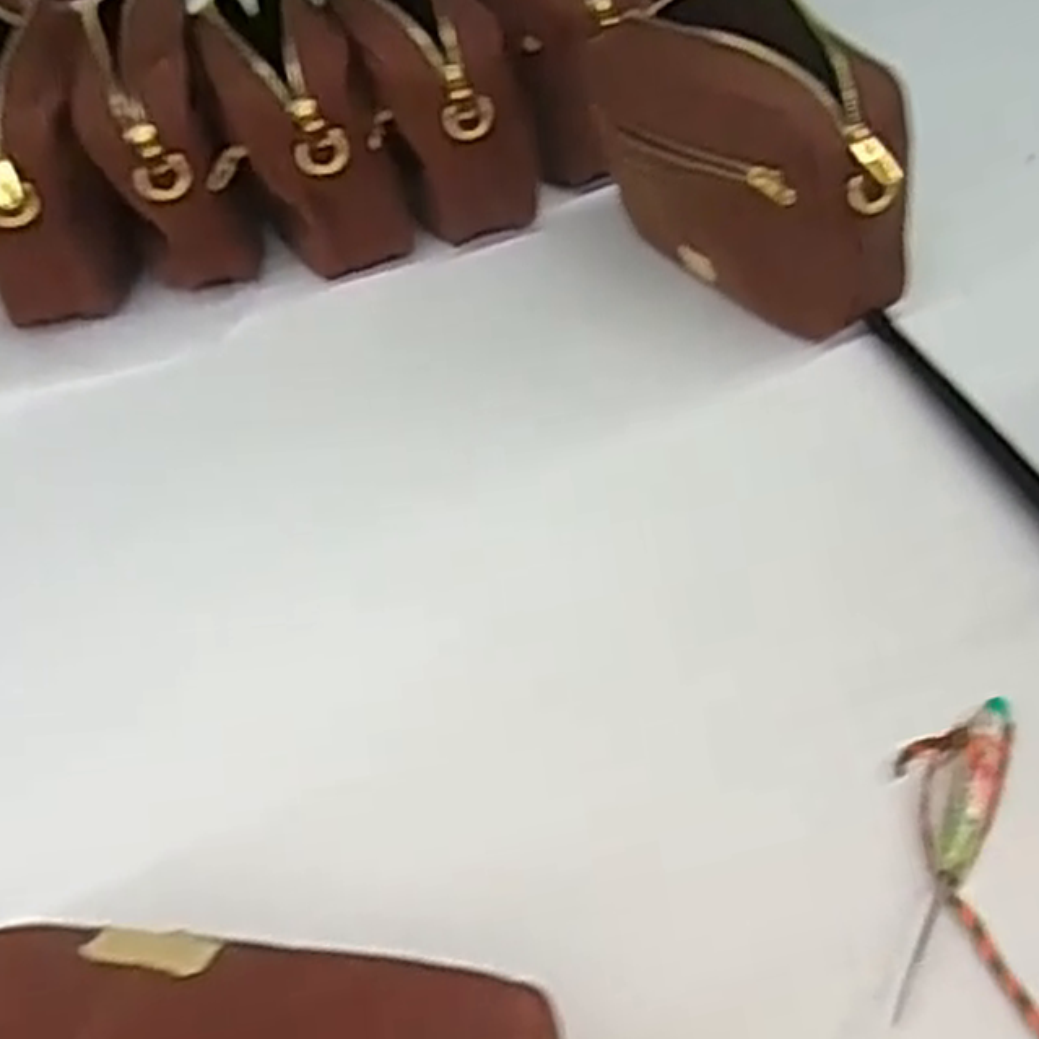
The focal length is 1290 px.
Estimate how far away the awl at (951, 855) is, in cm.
38.0
